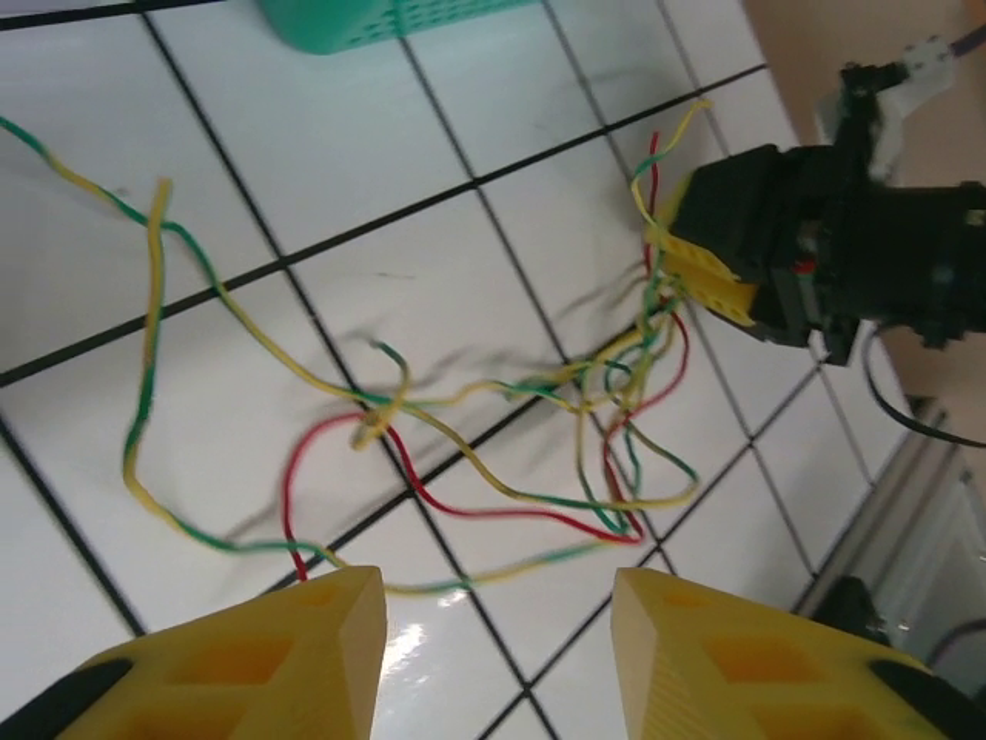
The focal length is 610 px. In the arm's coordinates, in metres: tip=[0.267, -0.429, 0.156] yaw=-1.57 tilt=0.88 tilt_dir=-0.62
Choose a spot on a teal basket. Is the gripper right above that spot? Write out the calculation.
Teal basket: at (316, 26)
Spot straight below the gripper: (258, 546)
Offset right in the image ≈ -0.002 m
Offset up in the image ≈ 0.183 m
Image right, in the arm's axes = (cos(yaw), sin(yaw)) = (cos(-1.57), sin(-1.57)) = (0.001, -1.000)
Image up, in the arm's axes = (-sin(yaw), cos(yaw)) = (1.000, 0.001)
Move = offset right * image right + offset up * image up = -0.002 * (0.001, -1.000) + 0.183 * (1.000, 0.001) = (0.183, 0.002) m
Goal = tip + move = (0.267, -0.429) + (0.183, 0.002) = (0.450, -0.427) m
Length of the move = sqrt(0.183^2 + 0.002^2) = 0.183 m
Lined up (within 0.02 m)? 0.183 >= 0.02, so no
